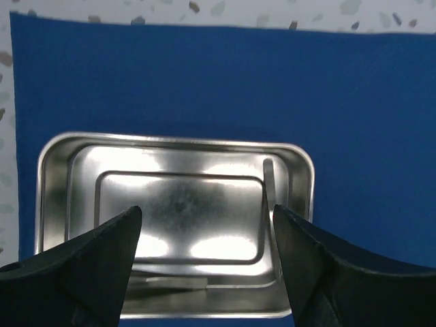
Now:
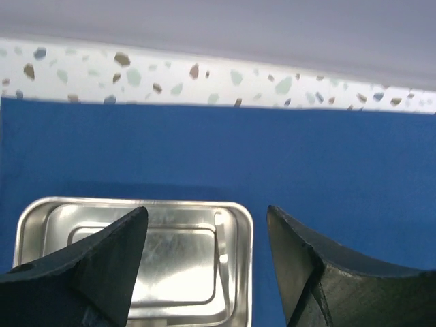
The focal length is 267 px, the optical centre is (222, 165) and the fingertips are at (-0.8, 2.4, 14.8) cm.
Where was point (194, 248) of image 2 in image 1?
[238, 200]
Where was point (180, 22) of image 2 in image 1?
out of view
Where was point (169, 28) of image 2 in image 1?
out of view
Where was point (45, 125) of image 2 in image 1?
[63, 50]
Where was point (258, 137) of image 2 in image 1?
[318, 69]
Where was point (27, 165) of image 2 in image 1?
[45, 96]
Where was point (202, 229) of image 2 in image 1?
[248, 178]
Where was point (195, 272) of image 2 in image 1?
[240, 227]
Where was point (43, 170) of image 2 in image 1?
[63, 102]
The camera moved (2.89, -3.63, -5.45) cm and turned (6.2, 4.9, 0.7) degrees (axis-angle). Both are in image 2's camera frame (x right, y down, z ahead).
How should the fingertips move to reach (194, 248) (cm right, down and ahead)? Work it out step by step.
Match in image 1: (238, 200)
Lens distortion: small
Without the rotation = (238, 200) rotated by (-6.2, -4.9, -0.7) degrees = (216, 230)
Disparity in x = 216 - 194 = 22 px
Pixels from centre = 216 - 222 = -6 px
Depth = (focal length · move right - pixels from centre · move ahead) / disparity = (267 · 2.89 - (-6) · (-5.45)) / 22 = (771.63 - 32.7) / 22 = 738.93 / 22 = 33.6 cm
Right of the camera = (x - centre x) · depth / focal length = (194 - 222) · 33.6 / 267 = -3.5 cm
Down from the camera = (y - centre y) · depth / focal length = (248 - 165) · 33.6 / 267 = 10.4 cm
From the fingertips = (right, down, depth) - fingertips = (-3.5, 10.4, 33.6) - (-0.8, 2.4, 14.8) = (-2.7, 8.0, 18.8) cm
If I closed now, would that point be between the fingertips? no
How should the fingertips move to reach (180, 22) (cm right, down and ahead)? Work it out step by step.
Match in image 1: out of view, so can't triangulate
Depth by eye ≈ 31.3 cm
Right of the camera ≈ -4.9 cm
Down from the camera ≈ -17.0 cm
From the fingertips = (right, down, depth) - fingertips = (-4.9, -17.0, 31.3) - (-0.8, 2.4, 14.8) = (-4.1, -19.4, 16.5) cm
If I closed now, would that point be between the fingertips? no
